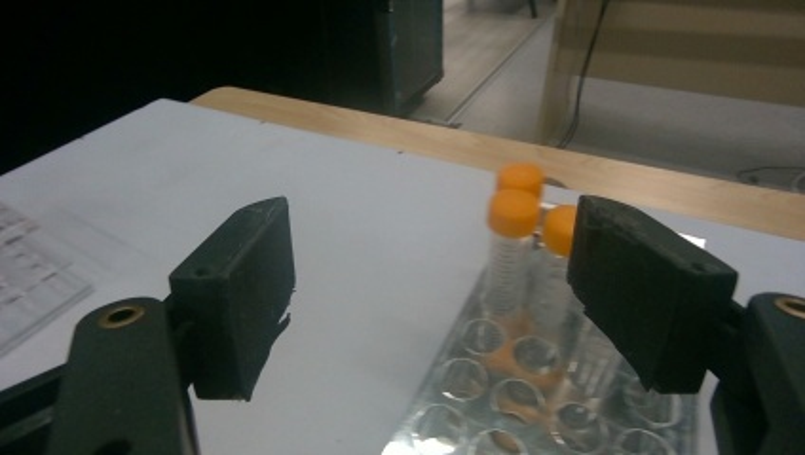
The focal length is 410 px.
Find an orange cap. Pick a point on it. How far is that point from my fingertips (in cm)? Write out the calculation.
Where the fingertips would meet: pixel (434, 251), depth ≈ 11.2 cm
Orange cap: pixel (513, 218), depth ≈ 16.4 cm
Forward = object depth - fingertip depth = 16.4 - 11.2 = 5.2 cm
Right of the fingertips ≈ 3.5 cm
Down from the fingertips ≈ -1.0 cm
Distance = sqrt(forward^2 + right^2 + down^2) = sqrt(5.2^2 + 3.5^2 + (-1.0)^2) = 6.3 cm
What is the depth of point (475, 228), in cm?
34.9
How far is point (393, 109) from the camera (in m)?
1.74
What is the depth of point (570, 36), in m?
1.33
